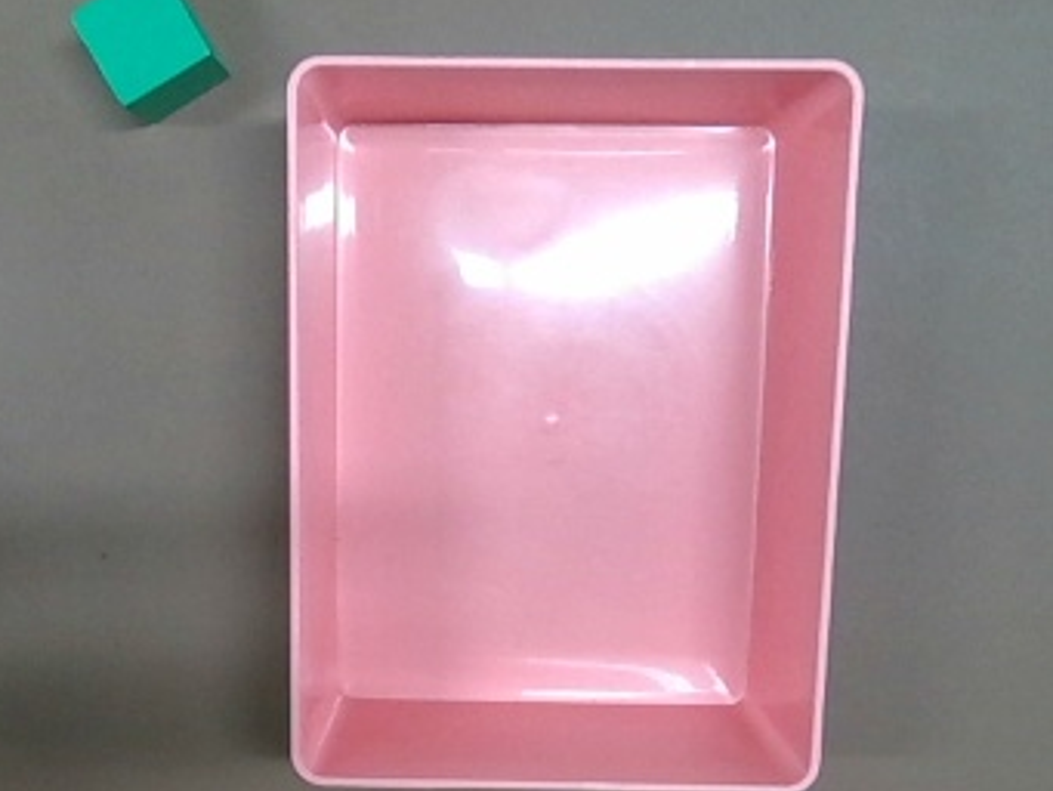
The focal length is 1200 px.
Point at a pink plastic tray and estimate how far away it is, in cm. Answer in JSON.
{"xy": [316, 427], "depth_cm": 57.1}
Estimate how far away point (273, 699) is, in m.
0.647
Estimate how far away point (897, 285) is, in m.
0.602
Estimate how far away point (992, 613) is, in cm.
62.7
